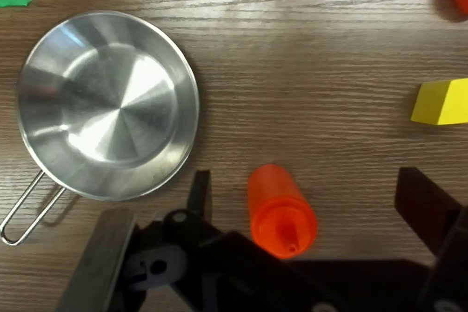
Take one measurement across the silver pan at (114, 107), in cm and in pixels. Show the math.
True size ≈ 13.3 cm
Edges: (18, 123), (193, 144)
Size in pixels = √((193 − 18)² + (144 − 123)²) = 176 px
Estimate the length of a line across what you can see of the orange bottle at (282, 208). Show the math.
True size ≈ 3.7 cm
Edges: (250, 229), (303, 195)
Size in pixels = √((303 − 250)² + (229 − 195)²) = 63 px
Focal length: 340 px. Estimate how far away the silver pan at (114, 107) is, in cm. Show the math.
Depth = focal length × true size / size in pixels = 340 × 13.3 / 176 = 25.7 cm
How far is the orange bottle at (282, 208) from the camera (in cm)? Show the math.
Depth = focal length × true size / size in pixels = 340 × 3.7 / 63 = 20.0 cm
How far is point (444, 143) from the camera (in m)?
0.264
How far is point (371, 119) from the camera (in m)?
0.266
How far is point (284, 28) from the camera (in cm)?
26.2
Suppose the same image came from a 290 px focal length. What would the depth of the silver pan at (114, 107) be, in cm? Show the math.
Depth = focal length × true size / size in pixels = 290 × 13.3 / 176 = 21.9 cm
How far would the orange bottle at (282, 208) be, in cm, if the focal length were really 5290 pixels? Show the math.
Depth = focal length × true size / size in pixels = 5290 × 3.7 / 63 = 310.7 cm
